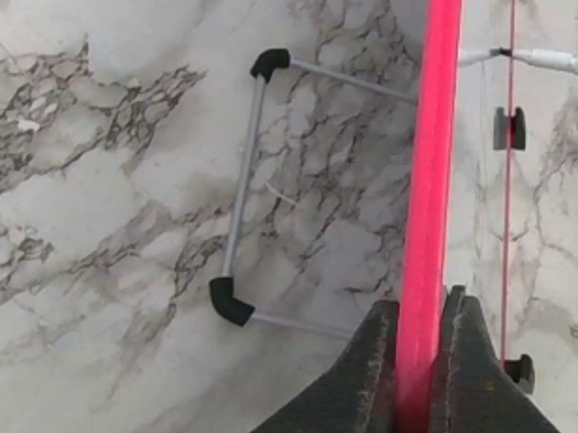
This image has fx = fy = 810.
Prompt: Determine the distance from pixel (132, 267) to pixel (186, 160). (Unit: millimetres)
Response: 62 mm

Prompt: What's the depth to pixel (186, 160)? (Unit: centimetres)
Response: 41.2 cm

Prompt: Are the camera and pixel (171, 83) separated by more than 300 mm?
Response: yes

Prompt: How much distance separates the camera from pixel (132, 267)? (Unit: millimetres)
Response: 379 mm

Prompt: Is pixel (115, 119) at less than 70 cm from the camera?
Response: yes

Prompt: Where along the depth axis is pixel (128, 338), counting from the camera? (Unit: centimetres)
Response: 36.5 cm

